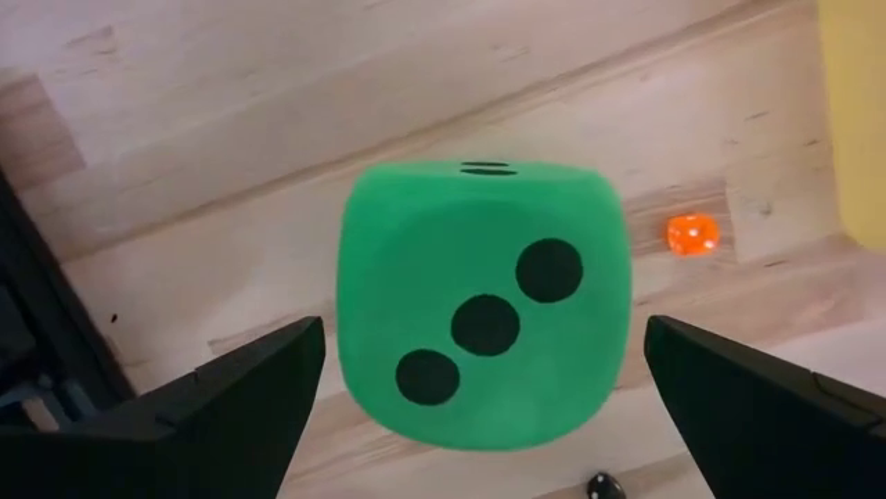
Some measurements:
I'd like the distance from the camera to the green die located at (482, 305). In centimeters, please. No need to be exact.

11

